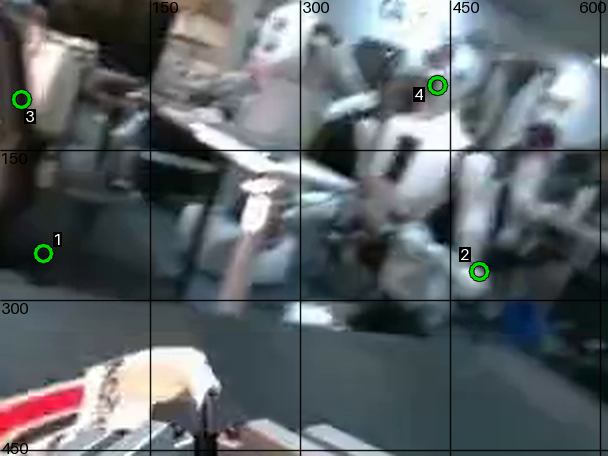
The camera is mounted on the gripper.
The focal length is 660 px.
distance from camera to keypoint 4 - 7.2 feet
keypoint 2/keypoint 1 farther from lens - keypoint 2
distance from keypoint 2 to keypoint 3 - 4.7 feet
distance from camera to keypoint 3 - 4.9 feet
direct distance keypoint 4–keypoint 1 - 4.3 feet
